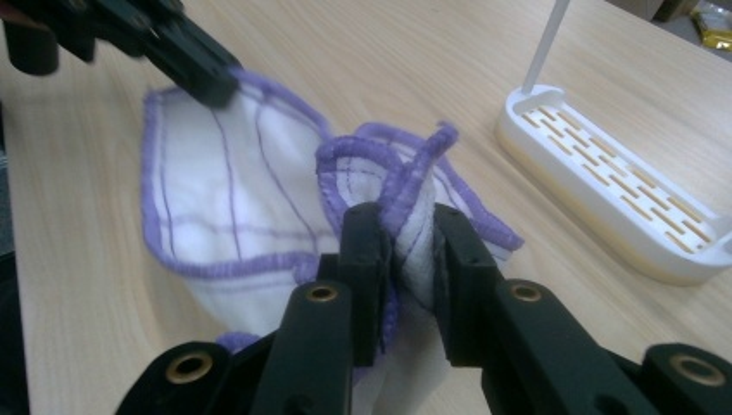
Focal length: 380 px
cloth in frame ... yes
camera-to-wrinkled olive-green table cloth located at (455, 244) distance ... no wrinkled olive-green table cloth in view
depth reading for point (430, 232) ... 93 mm
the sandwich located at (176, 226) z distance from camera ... not found
